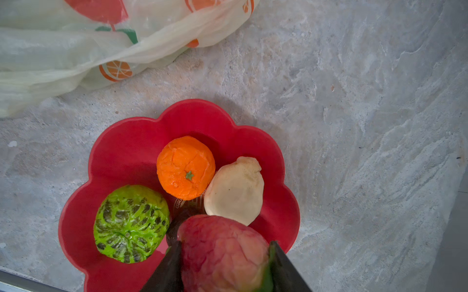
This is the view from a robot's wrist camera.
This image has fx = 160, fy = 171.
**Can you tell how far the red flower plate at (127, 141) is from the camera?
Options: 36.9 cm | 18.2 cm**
18.2 cm

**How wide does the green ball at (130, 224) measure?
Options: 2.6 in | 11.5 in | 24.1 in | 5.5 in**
2.6 in

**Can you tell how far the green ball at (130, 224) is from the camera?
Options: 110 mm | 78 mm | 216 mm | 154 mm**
154 mm

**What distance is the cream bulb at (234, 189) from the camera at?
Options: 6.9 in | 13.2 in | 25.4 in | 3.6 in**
6.9 in

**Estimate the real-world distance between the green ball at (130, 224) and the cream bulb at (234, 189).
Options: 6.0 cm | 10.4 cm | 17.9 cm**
10.4 cm

